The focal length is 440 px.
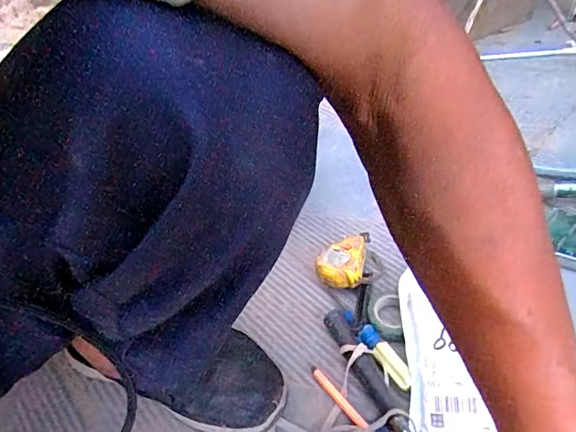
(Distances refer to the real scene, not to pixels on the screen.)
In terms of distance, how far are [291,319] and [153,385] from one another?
6.98 inches

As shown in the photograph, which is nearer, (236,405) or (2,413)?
(236,405)

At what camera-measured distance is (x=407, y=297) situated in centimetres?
48.1

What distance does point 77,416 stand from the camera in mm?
481

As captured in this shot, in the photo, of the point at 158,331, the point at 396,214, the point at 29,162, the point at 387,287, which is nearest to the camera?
the point at 396,214

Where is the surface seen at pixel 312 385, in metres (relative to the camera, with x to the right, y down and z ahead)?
(0.026, 0.180, 0.473)

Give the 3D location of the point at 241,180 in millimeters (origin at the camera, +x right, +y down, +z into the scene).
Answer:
(-25, -19, 238)

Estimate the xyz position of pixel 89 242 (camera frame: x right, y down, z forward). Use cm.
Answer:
(-13.7, 1.8, 30.9)

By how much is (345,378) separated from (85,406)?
0.922 feet

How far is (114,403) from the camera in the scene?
48.9 cm

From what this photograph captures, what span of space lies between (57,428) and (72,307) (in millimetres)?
206

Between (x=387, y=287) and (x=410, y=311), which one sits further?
(x=387, y=287)

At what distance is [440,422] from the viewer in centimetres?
40.2

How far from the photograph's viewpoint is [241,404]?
1.403 ft

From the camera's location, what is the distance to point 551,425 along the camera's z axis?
192 millimetres

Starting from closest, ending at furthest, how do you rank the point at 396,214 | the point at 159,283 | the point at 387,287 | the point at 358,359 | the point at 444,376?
1. the point at 396,214
2. the point at 159,283
3. the point at 444,376
4. the point at 358,359
5. the point at 387,287

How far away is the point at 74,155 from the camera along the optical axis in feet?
0.852

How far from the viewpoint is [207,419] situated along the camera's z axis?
1.417 feet

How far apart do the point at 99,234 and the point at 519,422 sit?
26.8 centimetres

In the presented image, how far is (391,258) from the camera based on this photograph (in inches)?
22.61

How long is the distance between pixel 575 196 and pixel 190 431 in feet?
1.746

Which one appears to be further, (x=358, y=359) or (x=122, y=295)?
(x=358, y=359)

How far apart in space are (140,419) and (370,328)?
0.259 m
